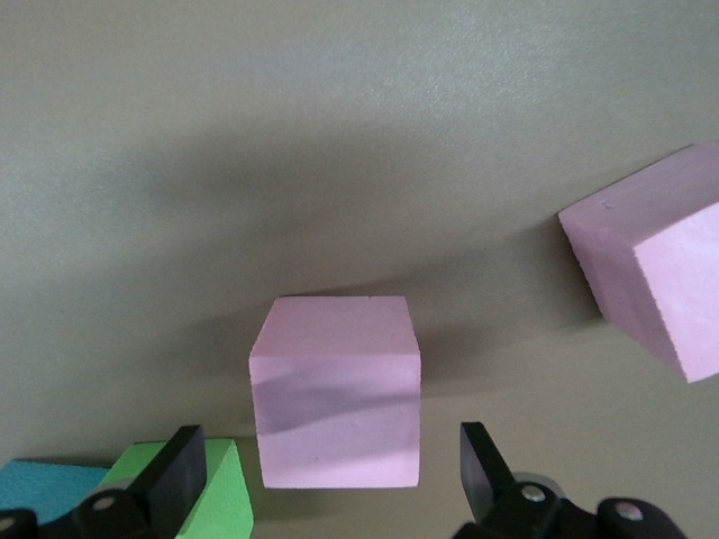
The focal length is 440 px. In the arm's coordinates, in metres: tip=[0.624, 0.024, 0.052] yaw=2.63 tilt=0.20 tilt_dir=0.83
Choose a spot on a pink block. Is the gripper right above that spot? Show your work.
Pink block: pixel (336, 387)
Going straight down, the gripper lands at: (333, 429)
Error right in the picture ≈ 0.002 m
Error up in the picture ≈ 0.017 m
Picture right, in the arm's axes = (cos(yaw), sin(yaw)) = (cos(2.63), sin(2.63)) = (-0.872, 0.490)
Picture up, in the arm's axes = (-sin(yaw), cos(yaw)) = (-0.490, -0.872)
Move = error right × picture right + error up × picture up = 0.002 × (-0.872, 0.490) + 0.017 × (-0.490, -0.872) = (-0.010, -0.014) m
Target = tip + move = (0.624, 0.024) + (-0.010, -0.014) = (0.614, 0.010) m
Length of the move = √((-0.010)² + (-0.014)²) = 0.017 m
Lined up (within 0.02 m)? 0.017 < 0.02, so yes
